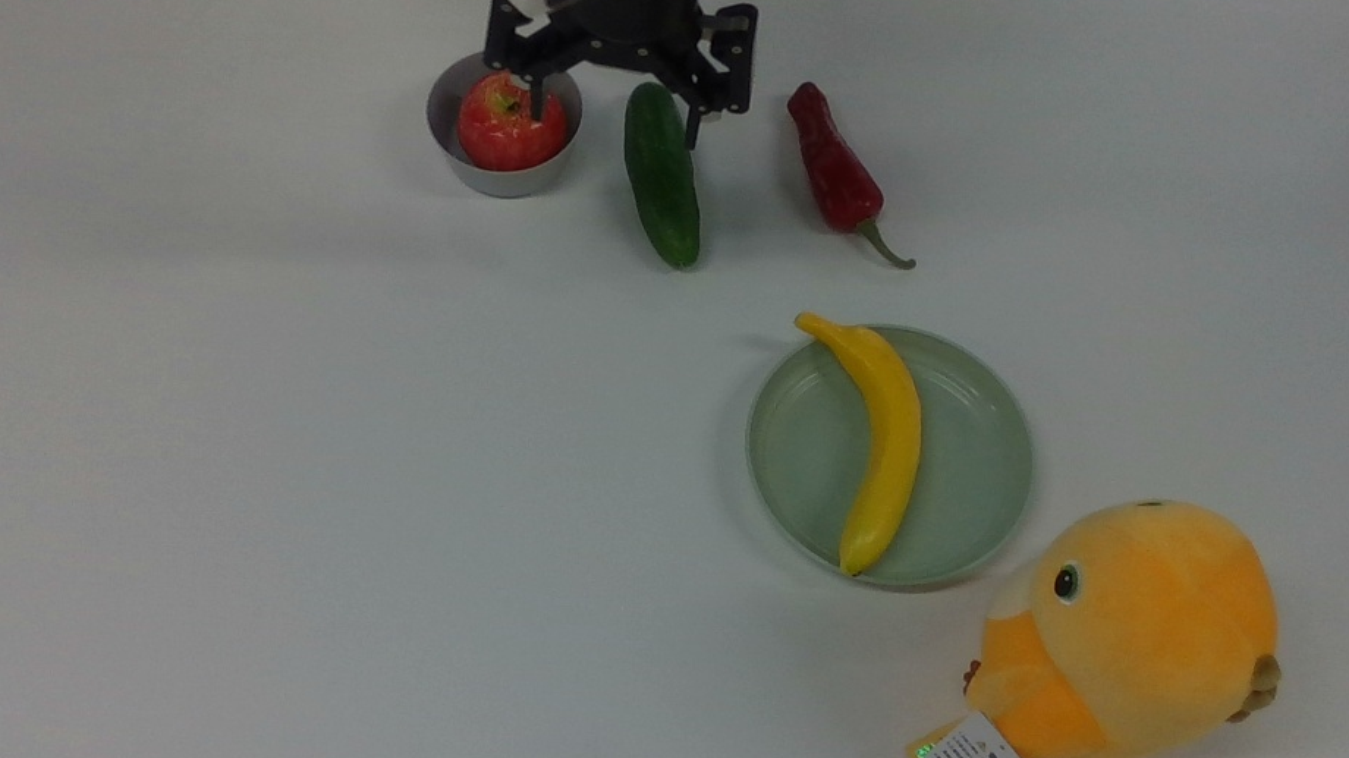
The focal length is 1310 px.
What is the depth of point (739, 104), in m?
0.738
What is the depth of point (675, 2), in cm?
65.0
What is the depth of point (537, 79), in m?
0.743
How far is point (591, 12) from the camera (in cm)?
65.4
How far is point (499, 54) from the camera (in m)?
0.729
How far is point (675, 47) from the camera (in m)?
0.704
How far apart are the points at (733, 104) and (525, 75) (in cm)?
11.9
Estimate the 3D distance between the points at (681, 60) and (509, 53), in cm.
9.6
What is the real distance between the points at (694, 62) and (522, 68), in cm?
9.7
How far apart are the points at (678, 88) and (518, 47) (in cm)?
9.5
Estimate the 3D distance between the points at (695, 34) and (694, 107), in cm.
5.6
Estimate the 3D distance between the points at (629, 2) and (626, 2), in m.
0.001
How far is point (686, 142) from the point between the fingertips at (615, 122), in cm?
4.7
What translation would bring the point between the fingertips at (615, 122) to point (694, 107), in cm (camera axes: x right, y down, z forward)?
4.6, 0.3, -4.3
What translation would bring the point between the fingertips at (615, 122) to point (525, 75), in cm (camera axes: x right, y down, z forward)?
-4.9, -1.4, -4.7
